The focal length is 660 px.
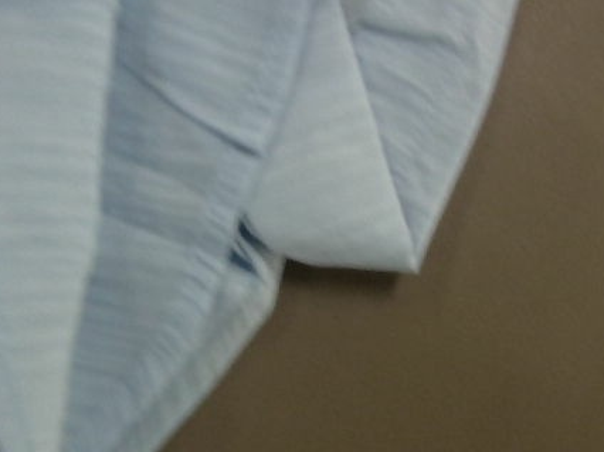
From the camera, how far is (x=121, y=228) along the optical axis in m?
0.177

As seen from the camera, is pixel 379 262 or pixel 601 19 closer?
pixel 379 262

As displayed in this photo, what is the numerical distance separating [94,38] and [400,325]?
0.375 feet

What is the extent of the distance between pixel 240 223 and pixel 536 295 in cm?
8.9

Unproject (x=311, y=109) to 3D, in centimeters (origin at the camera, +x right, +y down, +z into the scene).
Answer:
(0.3, -3.2, 18.4)

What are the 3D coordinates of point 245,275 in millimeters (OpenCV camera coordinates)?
(-15, 13, 177)

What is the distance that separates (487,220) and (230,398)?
9.0 centimetres

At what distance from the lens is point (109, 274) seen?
176 millimetres

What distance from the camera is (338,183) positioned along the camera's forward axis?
0.591ft

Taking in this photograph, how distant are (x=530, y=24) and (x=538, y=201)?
0.179 ft

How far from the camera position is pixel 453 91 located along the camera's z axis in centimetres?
19.1

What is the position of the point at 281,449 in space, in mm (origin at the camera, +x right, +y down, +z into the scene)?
(-6, 61, 178)

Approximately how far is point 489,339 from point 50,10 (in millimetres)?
151

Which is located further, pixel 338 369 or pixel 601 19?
pixel 601 19

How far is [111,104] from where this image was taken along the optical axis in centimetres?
18.1

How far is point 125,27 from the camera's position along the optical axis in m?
0.183

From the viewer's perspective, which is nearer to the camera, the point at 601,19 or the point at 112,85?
the point at 112,85

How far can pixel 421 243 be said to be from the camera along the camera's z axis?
0.599 ft

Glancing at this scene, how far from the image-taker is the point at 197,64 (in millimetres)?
183

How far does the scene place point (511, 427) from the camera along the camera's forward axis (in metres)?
0.185

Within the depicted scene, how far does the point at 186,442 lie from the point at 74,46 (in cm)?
11.0
